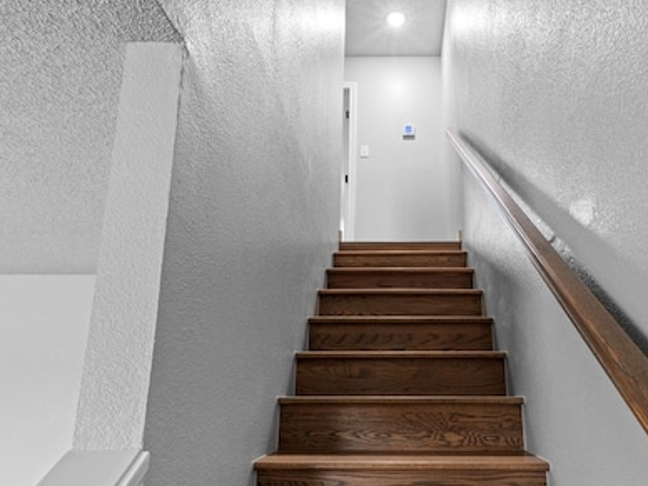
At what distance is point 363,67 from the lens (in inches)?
200

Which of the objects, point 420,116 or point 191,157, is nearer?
point 191,157

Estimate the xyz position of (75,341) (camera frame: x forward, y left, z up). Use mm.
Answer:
(2286, 990, -408)

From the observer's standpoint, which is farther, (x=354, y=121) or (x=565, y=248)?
(x=354, y=121)

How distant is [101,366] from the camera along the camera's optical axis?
92 cm

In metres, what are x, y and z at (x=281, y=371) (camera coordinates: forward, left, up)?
(1.83, 0.14, -0.45)

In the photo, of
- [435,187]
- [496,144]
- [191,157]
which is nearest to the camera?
[191,157]

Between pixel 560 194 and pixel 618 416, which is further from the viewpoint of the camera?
pixel 560 194

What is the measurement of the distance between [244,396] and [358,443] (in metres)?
0.45

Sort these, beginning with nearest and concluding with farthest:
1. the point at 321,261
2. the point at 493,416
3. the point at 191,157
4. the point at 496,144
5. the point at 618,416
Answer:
the point at 618,416 < the point at 191,157 < the point at 493,416 < the point at 496,144 < the point at 321,261

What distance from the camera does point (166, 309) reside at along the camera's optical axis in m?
0.99

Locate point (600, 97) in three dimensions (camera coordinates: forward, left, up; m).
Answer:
(1.00, -0.55, 0.29)

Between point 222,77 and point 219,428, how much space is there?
32.2 inches

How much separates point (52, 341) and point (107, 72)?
1.48 metres

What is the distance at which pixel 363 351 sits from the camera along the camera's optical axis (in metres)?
2.11

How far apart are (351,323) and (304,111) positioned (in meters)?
0.96

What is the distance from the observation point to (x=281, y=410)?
176 cm

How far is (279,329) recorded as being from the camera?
6.05 ft

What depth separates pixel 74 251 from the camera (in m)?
2.19

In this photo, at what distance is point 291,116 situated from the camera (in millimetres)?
2110

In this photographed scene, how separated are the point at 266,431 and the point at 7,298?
1395 mm

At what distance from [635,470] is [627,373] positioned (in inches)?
11.0

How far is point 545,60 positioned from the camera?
4.69 ft
